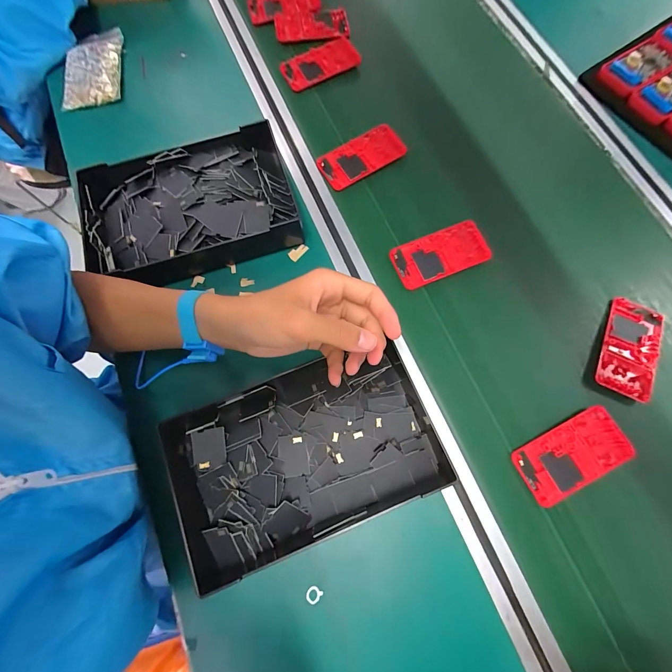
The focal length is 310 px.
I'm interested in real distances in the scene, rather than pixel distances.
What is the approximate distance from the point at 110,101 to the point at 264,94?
0.791 ft

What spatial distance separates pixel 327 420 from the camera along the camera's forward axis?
33.8 cm

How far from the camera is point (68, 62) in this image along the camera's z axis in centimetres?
50.8

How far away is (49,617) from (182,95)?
0.785 metres

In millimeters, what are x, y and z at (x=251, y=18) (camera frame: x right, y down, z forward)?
(-152, -571, 557)

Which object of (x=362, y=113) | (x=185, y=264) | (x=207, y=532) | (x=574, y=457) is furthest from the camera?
(x=362, y=113)

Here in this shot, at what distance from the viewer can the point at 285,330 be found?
0.240m

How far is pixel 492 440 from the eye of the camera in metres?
0.355

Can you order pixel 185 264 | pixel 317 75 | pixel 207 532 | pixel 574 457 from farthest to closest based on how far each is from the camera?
pixel 317 75, pixel 185 264, pixel 574 457, pixel 207 532

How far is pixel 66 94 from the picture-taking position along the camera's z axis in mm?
492

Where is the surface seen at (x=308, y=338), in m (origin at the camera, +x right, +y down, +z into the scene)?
(-0.022, 0.002, 0.243)

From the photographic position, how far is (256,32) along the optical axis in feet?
1.784

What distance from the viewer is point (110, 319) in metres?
0.317

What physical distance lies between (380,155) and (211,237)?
266 mm

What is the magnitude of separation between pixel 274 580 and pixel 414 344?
0.313 meters

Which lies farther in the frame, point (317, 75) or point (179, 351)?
point (317, 75)

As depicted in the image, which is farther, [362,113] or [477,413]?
[362,113]

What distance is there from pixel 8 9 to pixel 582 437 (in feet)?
3.307

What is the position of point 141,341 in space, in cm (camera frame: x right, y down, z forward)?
(-20.2, 0.6, 32.1)

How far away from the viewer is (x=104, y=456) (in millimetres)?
277

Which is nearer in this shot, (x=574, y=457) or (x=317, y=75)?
(x=574, y=457)

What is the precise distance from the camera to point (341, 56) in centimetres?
51.0

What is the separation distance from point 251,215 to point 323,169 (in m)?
0.140
